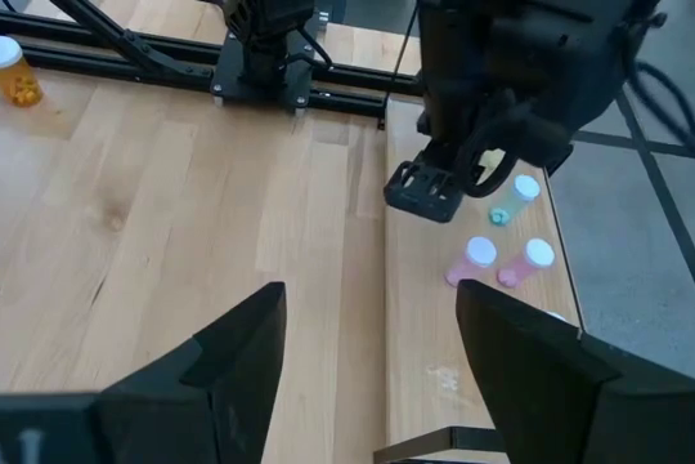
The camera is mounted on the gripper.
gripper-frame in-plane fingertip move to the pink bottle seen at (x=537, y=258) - 17 cm to the right; 10 cm down
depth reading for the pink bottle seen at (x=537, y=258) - 37 cm
